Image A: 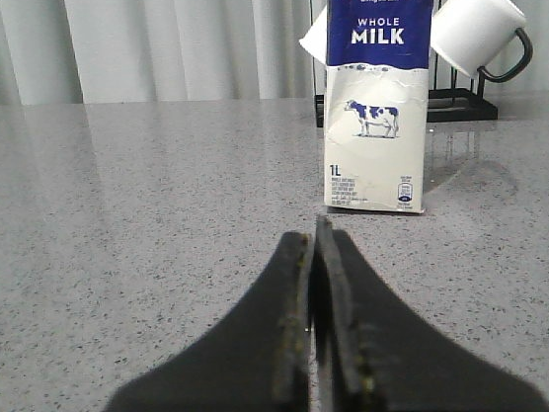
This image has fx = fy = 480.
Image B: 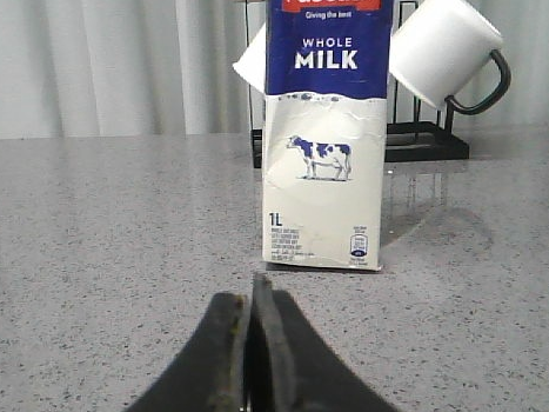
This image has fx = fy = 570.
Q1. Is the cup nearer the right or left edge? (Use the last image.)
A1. right

